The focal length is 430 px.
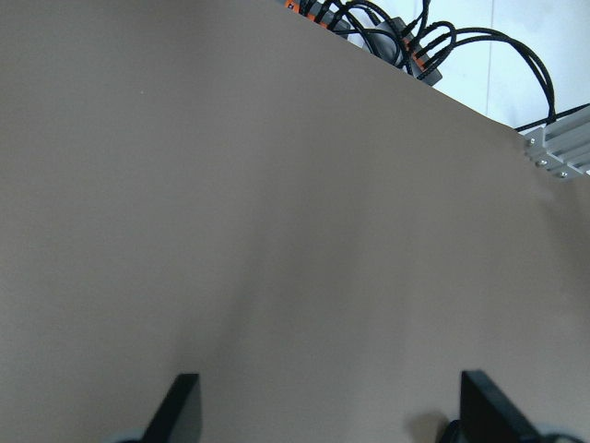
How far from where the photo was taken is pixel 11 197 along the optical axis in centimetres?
25.5

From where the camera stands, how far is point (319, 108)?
376mm

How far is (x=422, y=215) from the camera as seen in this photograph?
395 mm

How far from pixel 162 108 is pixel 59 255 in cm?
12.6

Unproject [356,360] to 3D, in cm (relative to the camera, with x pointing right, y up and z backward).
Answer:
(4.5, -10.1, -31.8)

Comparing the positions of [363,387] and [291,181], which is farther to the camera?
[291,181]

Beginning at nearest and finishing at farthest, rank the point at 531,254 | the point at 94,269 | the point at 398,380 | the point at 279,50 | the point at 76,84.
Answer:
the point at 94,269
the point at 76,84
the point at 398,380
the point at 279,50
the point at 531,254

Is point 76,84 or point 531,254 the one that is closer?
point 76,84

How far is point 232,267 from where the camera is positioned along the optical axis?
30.1 centimetres

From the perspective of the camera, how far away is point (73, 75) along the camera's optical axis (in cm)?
29.2

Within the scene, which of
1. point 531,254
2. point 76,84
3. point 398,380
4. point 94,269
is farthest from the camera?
point 531,254

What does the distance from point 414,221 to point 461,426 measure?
0.864ft

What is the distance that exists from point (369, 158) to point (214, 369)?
0.731 feet

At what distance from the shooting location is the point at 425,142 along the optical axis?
422 mm

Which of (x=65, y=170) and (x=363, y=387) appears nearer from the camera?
(x=65, y=170)

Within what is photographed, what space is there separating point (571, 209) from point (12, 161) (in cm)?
54.5

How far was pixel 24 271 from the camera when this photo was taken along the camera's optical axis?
0.25m

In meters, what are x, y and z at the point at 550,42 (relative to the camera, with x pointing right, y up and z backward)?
(0.443, 0.313, -0.740)

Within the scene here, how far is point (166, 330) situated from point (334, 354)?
12.1 centimetres

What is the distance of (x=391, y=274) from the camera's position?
1.176ft

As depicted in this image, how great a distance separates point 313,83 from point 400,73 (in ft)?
0.35

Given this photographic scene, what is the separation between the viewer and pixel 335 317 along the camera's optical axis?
0.32 metres

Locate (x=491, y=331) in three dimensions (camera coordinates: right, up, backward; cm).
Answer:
(17.5, -9.6, -38.1)
